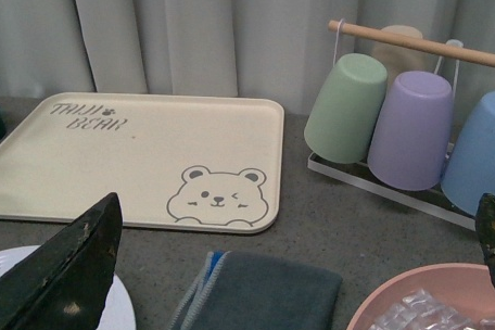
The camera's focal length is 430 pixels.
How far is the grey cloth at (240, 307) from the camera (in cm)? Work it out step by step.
Actual size ~ 13.5 cm
Opposite edges: (179, 307), (333, 307)
Size in pixels = 333 - 179 = 154 px
Distance from the camera = focal length * actual size / size in pixels = 430 * 13.5 / 154 = 37.7 cm
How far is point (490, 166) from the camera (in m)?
0.389
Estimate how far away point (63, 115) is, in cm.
67.3
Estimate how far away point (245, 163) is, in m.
0.568
